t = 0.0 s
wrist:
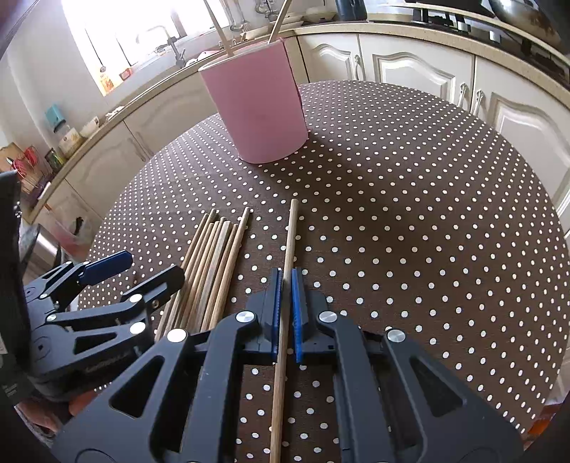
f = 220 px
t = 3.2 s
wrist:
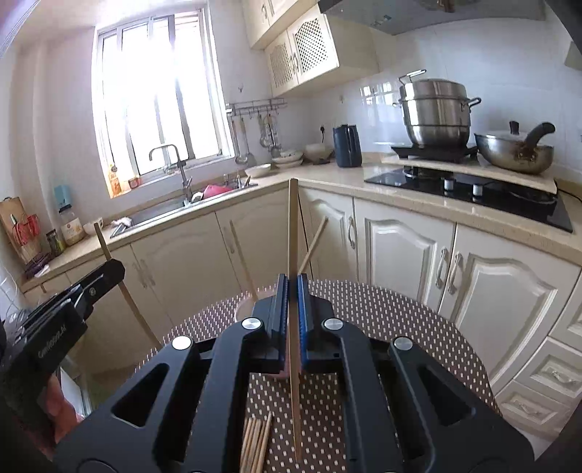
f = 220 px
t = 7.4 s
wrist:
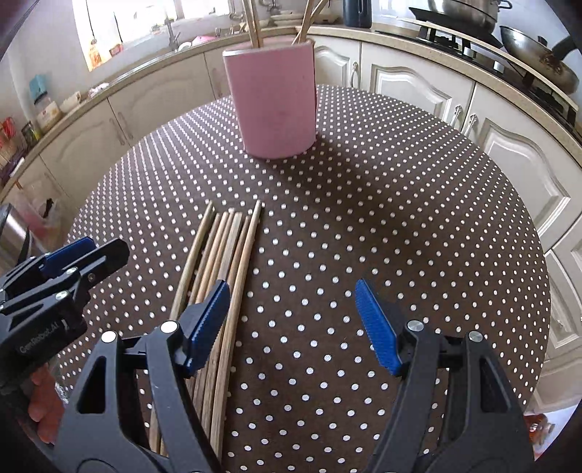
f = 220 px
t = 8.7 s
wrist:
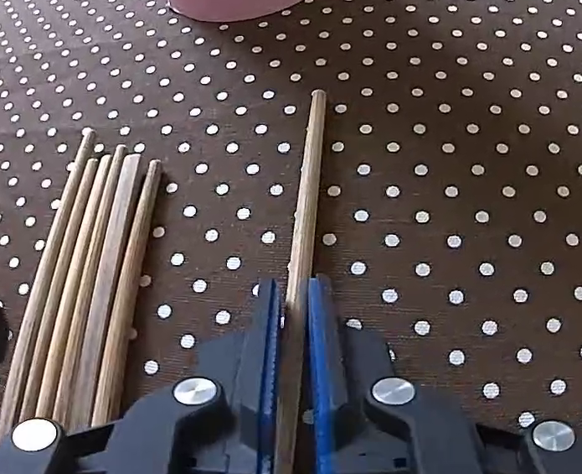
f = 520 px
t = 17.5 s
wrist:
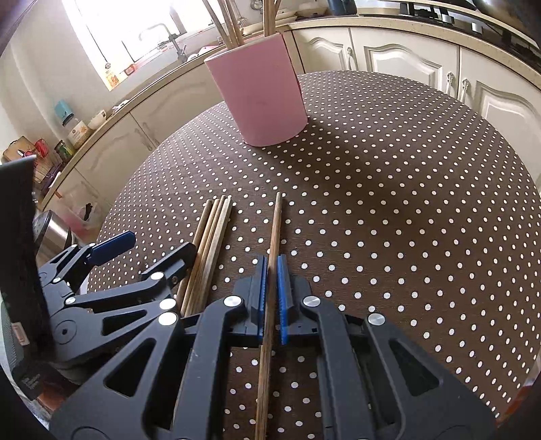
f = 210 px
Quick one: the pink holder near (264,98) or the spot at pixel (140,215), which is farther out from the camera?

The spot at pixel (140,215)

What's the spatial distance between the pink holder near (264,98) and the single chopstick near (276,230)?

About 12.5 cm

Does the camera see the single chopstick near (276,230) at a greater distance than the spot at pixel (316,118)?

No

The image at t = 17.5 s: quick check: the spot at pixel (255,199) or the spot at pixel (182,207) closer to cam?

The spot at pixel (255,199)

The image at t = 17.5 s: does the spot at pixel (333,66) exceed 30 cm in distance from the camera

Yes

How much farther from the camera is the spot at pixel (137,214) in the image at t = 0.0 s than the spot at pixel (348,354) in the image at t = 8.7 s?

14.0 cm

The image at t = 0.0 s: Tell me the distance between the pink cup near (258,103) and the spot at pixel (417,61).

About 57.1 cm

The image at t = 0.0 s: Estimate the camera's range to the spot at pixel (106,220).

About 26.2 cm

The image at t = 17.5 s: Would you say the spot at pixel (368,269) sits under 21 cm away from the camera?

Yes

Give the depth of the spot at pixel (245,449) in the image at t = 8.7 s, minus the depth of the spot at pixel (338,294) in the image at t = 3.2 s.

-35.1 cm

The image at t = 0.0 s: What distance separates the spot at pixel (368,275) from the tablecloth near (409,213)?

About 5.6 cm

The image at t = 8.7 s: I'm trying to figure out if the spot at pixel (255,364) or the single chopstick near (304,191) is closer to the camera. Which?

The spot at pixel (255,364)

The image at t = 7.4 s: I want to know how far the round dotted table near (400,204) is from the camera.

About 17.3 cm

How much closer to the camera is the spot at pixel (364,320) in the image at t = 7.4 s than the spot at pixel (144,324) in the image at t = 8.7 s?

4.6 cm

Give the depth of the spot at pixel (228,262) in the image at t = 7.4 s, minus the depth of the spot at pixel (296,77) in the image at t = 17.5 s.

-4.0 cm

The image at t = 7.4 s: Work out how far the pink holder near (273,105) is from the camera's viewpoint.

About 17.6 cm

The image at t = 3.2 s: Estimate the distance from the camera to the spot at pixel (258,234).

About 112.1 cm

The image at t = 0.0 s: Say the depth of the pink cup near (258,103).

About 17.0 cm

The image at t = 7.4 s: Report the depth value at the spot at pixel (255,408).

About 9.3 cm

